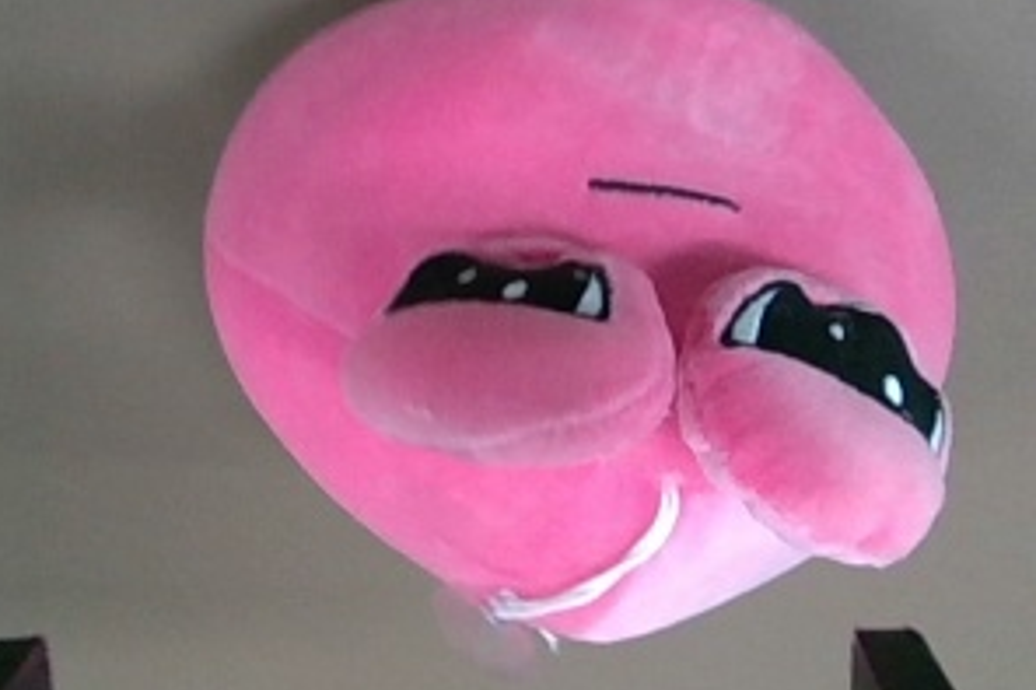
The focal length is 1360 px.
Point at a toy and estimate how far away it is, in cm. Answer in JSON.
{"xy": [568, 299], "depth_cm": 24.0}
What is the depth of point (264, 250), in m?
0.302
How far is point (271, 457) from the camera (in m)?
0.421
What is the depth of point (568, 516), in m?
0.272
